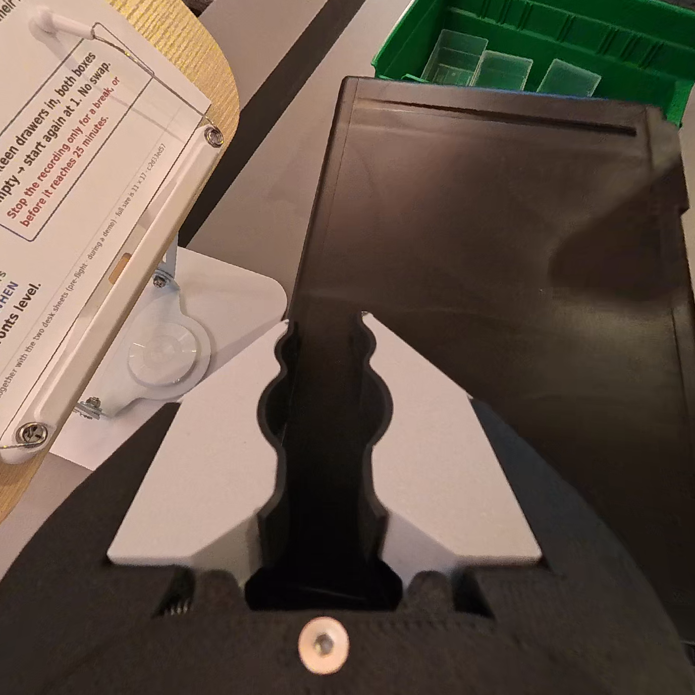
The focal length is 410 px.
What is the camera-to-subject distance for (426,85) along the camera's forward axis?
0.697 ft

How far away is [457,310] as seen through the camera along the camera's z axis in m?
0.163

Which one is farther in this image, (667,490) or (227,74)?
(227,74)

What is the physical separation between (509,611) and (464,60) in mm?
612

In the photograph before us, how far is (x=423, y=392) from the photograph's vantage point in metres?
0.098

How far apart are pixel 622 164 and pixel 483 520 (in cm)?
19.7

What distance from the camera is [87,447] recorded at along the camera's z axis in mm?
335

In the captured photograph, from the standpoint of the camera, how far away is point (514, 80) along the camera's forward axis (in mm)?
501

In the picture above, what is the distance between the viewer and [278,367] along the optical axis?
10.4 cm

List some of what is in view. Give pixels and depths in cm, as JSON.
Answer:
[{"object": "black strip", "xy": [314, 31], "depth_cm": 56.4}, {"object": "wooden board", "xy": [188, 33], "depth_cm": 25.9}, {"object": "green bin", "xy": [628, 31], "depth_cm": 45.6}, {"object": "black cabinet", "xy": [497, 272], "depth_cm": 17.1}]

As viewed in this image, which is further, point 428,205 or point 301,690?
point 428,205

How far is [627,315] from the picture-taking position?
0.165 m

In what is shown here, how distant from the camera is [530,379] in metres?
0.153

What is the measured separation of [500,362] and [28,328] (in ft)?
0.691

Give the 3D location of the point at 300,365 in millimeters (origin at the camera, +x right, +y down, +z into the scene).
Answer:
(-18, 7, 151)

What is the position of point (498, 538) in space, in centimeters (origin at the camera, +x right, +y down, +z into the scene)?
(2.4, 3.1, 6.5)
